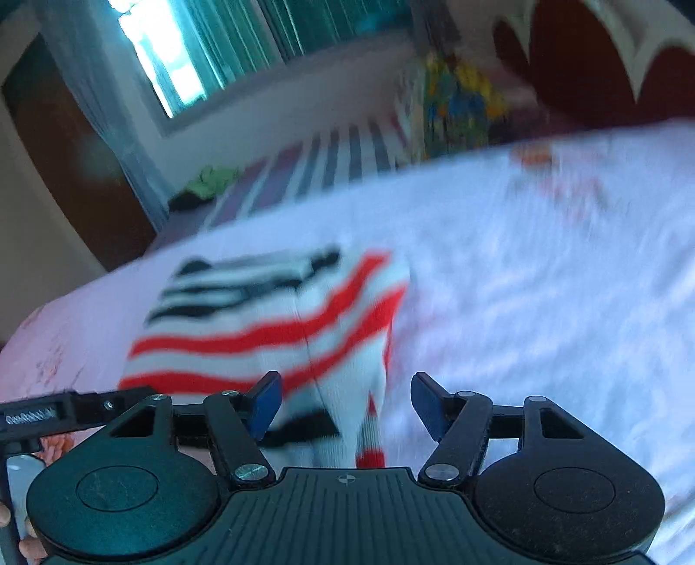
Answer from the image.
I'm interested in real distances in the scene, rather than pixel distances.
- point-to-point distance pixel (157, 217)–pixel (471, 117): 178.6 cm
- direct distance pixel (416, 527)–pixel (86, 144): 249.1 cm
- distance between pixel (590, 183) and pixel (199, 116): 187.8 cm
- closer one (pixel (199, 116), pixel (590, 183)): pixel (590, 183)
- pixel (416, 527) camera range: 4.2 cm
